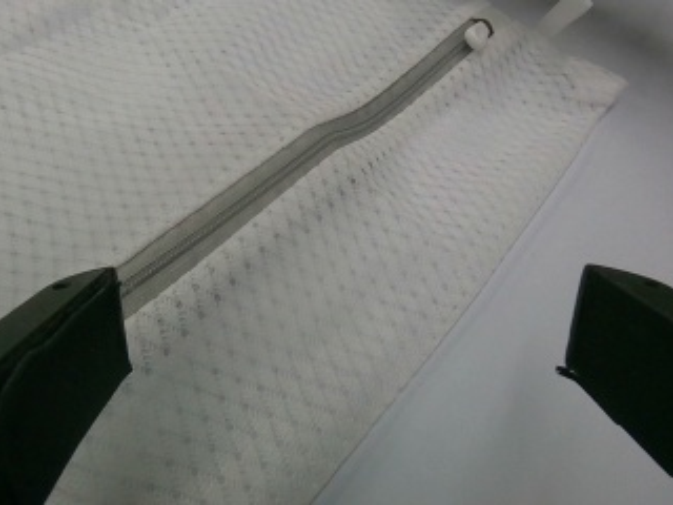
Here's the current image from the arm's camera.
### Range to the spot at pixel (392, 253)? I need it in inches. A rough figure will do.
Approx. 6 inches.

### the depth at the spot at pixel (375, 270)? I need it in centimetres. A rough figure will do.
Approx. 15 centimetres.

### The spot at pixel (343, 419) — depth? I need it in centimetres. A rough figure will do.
Approx. 13 centimetres.

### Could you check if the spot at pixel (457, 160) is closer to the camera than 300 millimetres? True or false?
True.

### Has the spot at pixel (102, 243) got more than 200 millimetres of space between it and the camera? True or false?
False.

